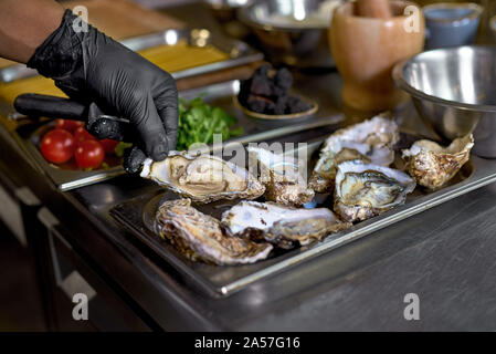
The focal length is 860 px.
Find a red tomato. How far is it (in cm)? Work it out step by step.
Location: (57, 146)
Edge pixels: (41, 151), (75, 142)
Size in the image = sqrt((75 - 41)^2 + (151 - 142)^2) = 35 px
Actual size ≈ 3.7 cm
Depth = focal length * actual size / size in the image = 860 * 3.7 / 35 = 90.9 cm
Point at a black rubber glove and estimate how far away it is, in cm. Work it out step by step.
Location: (113, 85)
Edge pixels: (52, 33), (176, 137)
Size in the image = sqrt((176 - 52)^2 + (137 - 33)^2) = 162 px
Actual size ≈ 16.0 cm
Depth = focal length * actual size / size in the image = 860 * 16.0 / 162 = 84.9 cm
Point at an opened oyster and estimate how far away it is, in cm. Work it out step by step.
Location: (281, 224)
Edge pixels: (222, 219), (349, 226)
Size in the image = sqrt((349 - 222)^2 + (226 - 219)^2) = 127 px
Actual size ≈ 11.0 cm
Depth = focal length * actual size / size in the image = 860 * 11.0 / 127 = 74.5 cm
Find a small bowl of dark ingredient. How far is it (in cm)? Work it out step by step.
Location: (273, 96)
Edge pixels: (240, 85), (317, 110)
Size in the image = sqrt((317 - 240)^2 + (110 - 85)^2) = 81 px
Actual size ≈ 9.0 cm
Depth = focal length * actual size / size in the image = 860 * 9.0 / 81 = 95.6 cm
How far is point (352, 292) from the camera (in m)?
0.699
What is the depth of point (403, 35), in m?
0.954
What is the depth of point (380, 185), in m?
0.790
